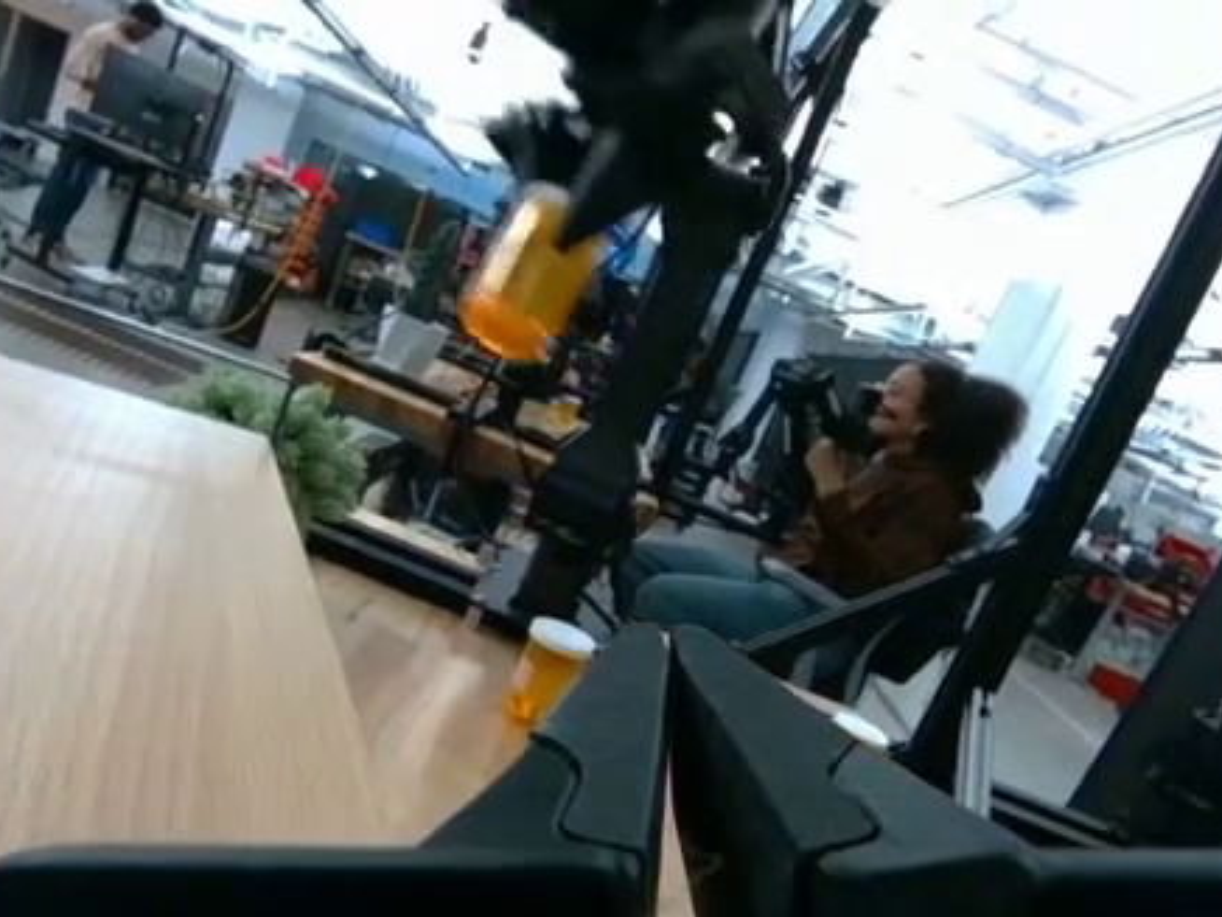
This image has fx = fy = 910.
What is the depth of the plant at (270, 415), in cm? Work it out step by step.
Physical size ≈ 13.1 cm
Endpoints: (221, 368), (356, 498)
Size in pixels = √((356 - 221)² + (498 - 368)²) = 187 px
Distance = focal length · physical size / size in pixels = 910 · 13.1 / 187 = 63.7 cm
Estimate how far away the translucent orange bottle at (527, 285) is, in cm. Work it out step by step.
Physical size ≈ 6.6 cm
Endpoints: (491, 351), (565, 216)
Size in pixels = √((565 - 491)² + (351 - 216)²) = 154 px
Distance = focal length · physical size / size in pixels = 910 · 6.6 / 154 = 39.0 cm
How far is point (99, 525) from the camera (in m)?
0.29
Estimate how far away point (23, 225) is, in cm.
483.3
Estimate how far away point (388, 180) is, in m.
4.95
